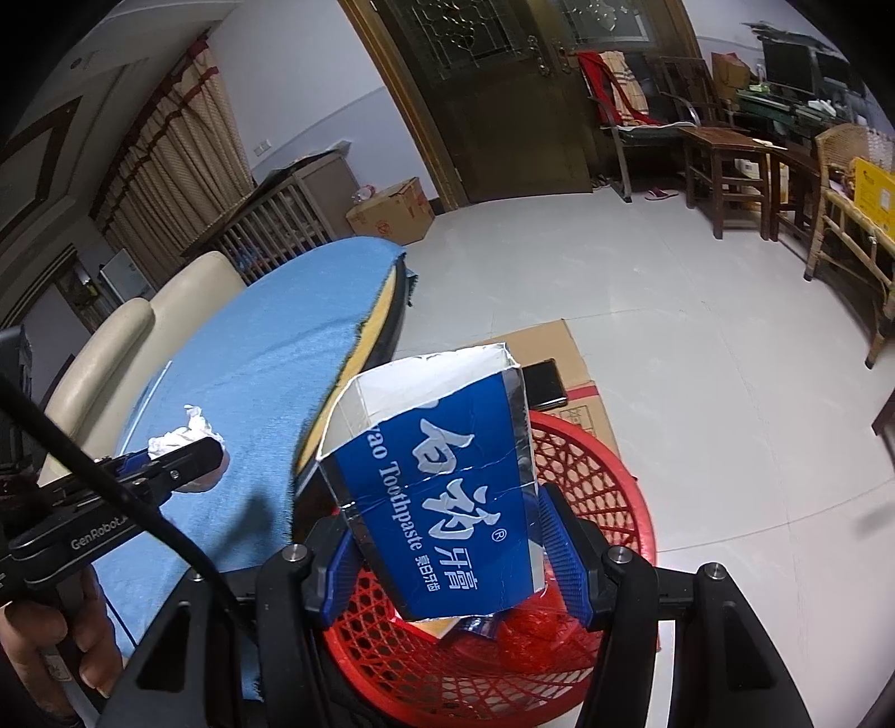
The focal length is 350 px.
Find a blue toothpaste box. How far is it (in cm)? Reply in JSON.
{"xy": [424, 456], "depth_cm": 8.4}
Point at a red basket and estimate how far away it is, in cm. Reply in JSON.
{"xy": [424, 684], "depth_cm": 19.1}
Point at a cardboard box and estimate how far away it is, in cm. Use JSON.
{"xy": [399, 213], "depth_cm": 203.3}
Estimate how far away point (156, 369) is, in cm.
72.5
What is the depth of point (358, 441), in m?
0.082
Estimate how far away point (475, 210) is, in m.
2.235
